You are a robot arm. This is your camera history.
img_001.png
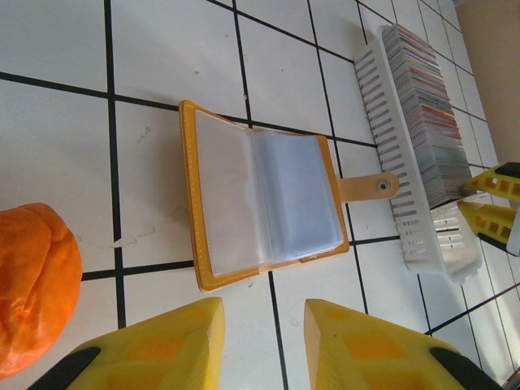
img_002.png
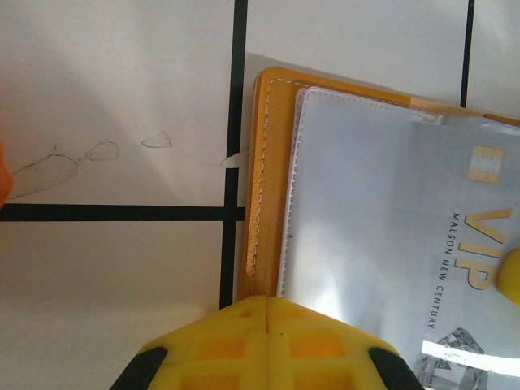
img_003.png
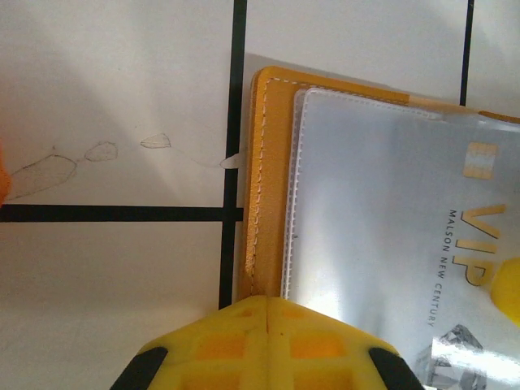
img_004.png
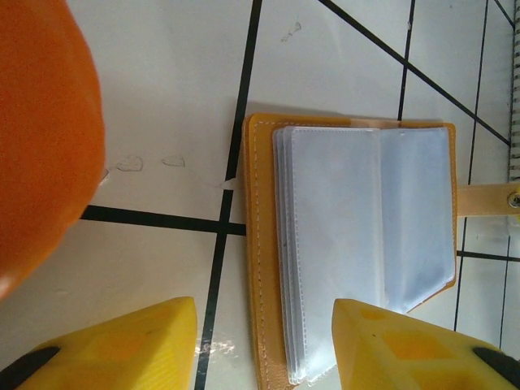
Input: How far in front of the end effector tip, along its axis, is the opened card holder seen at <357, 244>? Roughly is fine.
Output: 2 in
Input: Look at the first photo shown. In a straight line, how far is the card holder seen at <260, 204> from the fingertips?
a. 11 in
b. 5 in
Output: b.
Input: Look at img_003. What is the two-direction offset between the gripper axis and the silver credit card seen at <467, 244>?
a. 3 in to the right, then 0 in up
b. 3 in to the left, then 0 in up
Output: a.
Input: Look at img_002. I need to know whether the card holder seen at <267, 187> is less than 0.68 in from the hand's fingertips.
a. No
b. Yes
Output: a.
